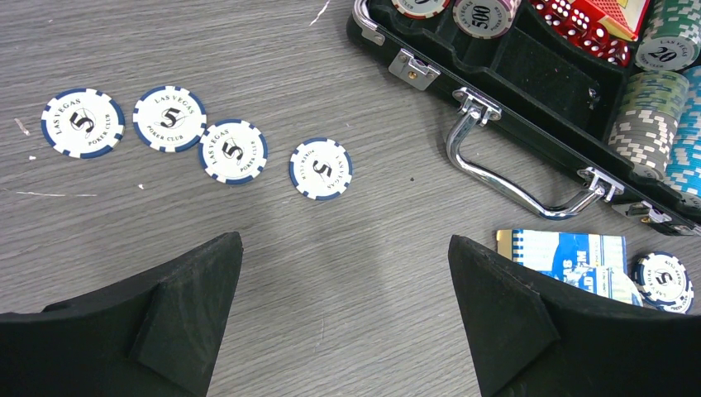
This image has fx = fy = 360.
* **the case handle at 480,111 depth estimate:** 227 millimeters
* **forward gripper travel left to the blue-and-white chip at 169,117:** 89 millimeters
